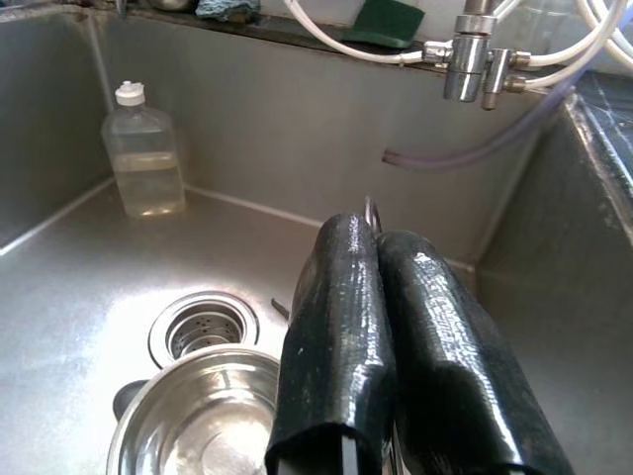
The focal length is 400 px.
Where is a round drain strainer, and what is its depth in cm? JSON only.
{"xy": [201, 321], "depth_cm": 43.0}
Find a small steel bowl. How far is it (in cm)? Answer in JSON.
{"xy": [201, 420], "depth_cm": 33.1}
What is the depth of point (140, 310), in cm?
42.2
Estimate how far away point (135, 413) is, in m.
0.283
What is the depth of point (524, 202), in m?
0.360
